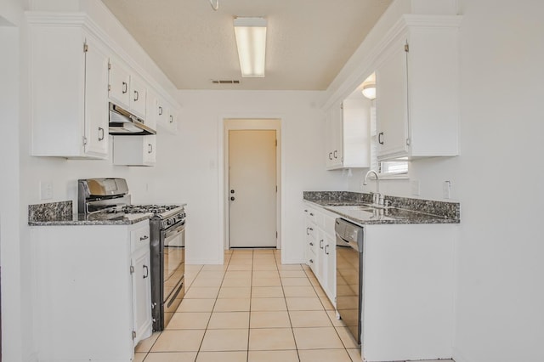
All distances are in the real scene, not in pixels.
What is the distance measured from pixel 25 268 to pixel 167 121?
2.28 metres

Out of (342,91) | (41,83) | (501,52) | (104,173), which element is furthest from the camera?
(342,91)

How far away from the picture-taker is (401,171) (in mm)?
2850

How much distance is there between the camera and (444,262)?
2.01m

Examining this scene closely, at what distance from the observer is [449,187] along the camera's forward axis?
2.08m

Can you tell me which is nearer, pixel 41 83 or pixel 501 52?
pixel 501 52

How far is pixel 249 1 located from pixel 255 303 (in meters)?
2.57

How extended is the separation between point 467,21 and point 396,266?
1.55 metres

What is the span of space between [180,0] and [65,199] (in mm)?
1662

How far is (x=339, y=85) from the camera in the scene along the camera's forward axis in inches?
155

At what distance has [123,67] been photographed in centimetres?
250

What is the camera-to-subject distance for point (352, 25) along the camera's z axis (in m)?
2.73

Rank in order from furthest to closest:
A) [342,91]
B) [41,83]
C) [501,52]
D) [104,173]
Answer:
[342,91]
[104,173]
[41,83]
[501,52]

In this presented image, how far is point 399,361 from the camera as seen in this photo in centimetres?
198

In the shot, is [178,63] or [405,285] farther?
[178,63]

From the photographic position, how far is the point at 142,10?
8.05 ft

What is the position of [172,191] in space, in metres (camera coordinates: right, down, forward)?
(-1.39, 0.15, 4.39)

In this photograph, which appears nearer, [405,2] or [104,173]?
[405,2]

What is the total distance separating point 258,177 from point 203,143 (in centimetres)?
137

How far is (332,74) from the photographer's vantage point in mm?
3887

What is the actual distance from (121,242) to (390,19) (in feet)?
8.26

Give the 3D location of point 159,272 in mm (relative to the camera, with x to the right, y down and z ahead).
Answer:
(-849, 689, 2377)

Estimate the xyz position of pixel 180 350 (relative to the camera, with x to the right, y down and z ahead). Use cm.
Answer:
(-63, 116, 216)
